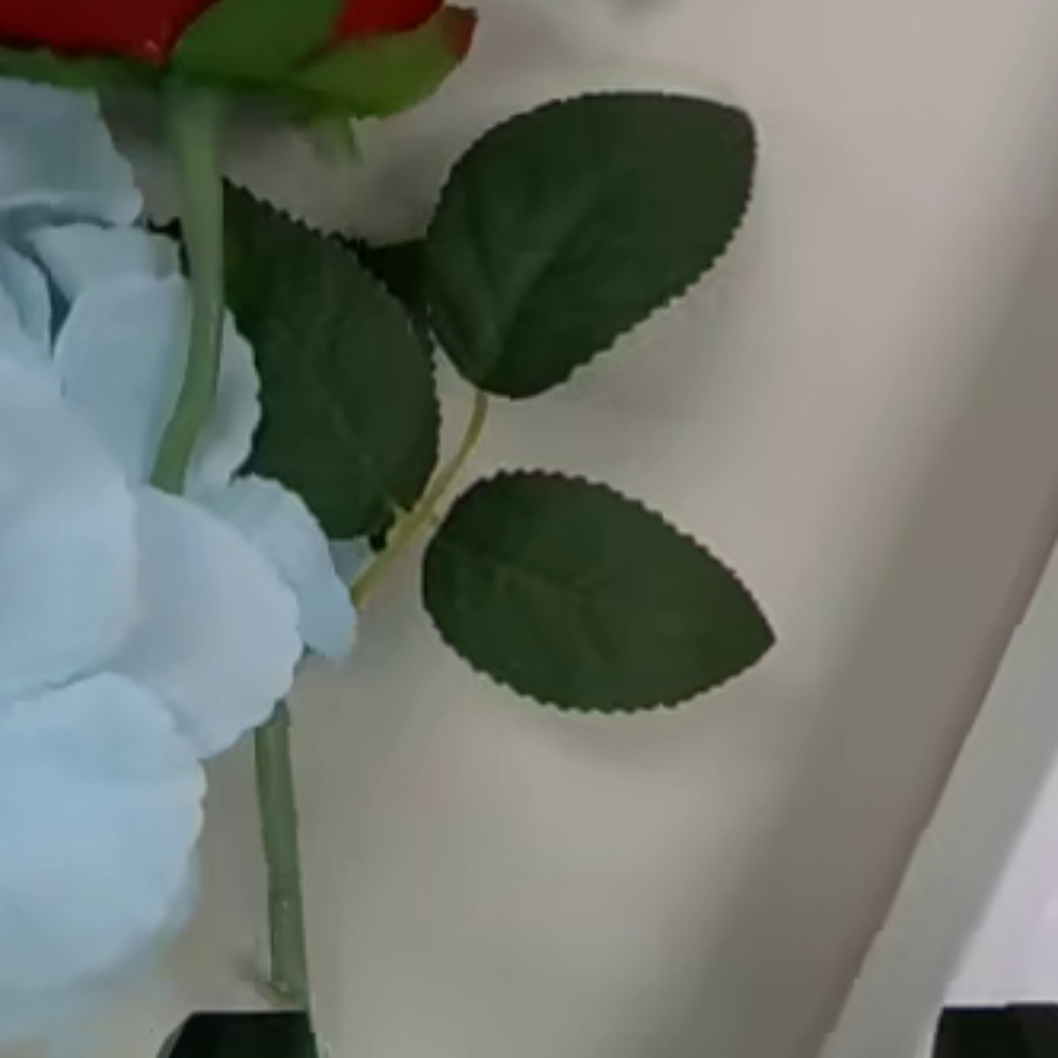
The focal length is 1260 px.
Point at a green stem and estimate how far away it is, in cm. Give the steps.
Location: (189, 119)
Opposite edges: (186, 480), (196, 88)
Apparent size = sqrt((196 - 186)**2 + (480 - 88)**2) = 392 px
True size ~ 5.2 cm
Depth = focal length * true size / apparent size = 1260 * 5.2 / 392 = 16.7 cm
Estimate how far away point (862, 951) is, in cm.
24.3
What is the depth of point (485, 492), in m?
0.183
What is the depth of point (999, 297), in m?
0.231
